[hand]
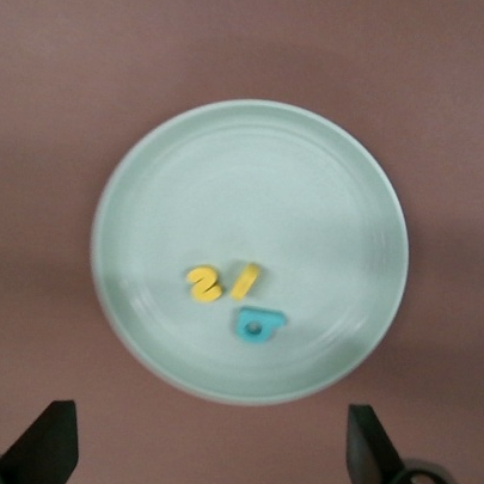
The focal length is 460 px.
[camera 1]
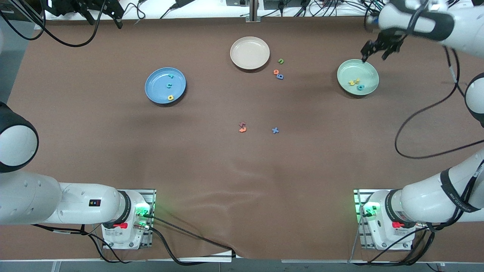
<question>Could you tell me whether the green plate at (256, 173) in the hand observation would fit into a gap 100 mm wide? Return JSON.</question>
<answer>{"result": false}</answer>
